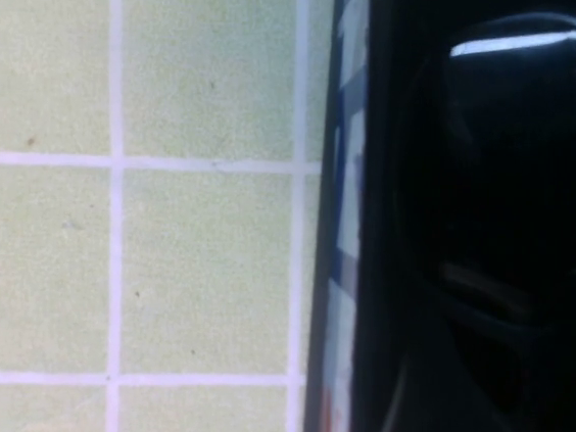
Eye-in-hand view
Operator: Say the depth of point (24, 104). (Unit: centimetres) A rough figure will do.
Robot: I'd estimate 14 cm.
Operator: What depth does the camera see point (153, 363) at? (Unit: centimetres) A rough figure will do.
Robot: 14 cm or so.
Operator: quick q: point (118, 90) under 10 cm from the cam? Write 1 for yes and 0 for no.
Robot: 0
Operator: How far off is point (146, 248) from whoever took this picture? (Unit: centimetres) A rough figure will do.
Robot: It's 14 cm away.
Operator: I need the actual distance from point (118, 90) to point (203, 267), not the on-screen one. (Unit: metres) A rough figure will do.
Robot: I'd say 0.04 m.
